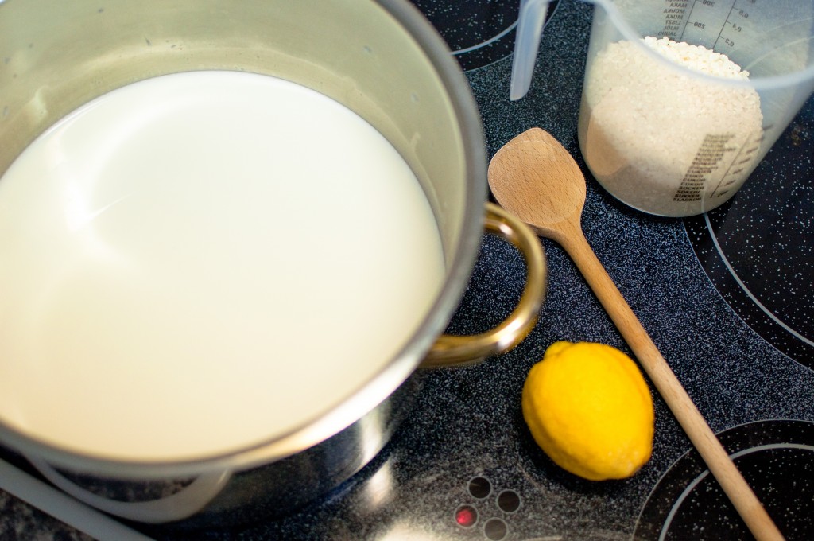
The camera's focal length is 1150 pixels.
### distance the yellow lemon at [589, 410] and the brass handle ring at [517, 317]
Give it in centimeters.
Roughly 9.6 cm in a straight line.

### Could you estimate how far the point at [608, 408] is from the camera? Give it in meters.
0.608 m or so.

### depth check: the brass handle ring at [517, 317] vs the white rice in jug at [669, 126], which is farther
The farther one is the white rice in jug.

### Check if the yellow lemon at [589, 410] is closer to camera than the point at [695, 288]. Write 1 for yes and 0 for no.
1

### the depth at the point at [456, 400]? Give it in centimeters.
I'd say 66.7 cm.

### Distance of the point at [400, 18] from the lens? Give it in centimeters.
It's about 60.3 cm away.

